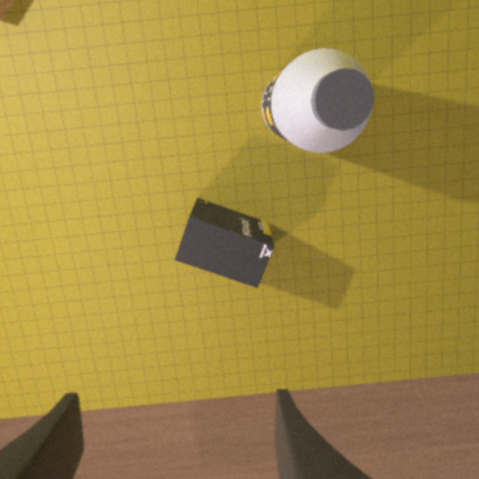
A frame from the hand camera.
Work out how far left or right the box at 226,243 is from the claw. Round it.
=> Right 0.01 metres.
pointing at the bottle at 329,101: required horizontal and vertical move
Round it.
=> Right 0.06 metres and up 0.06 metres.
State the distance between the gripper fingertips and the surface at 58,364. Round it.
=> 0.44 metres.
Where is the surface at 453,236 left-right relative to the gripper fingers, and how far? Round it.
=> Right 0.23 metres.
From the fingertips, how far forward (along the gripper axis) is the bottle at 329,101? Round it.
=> 0.17 metres.
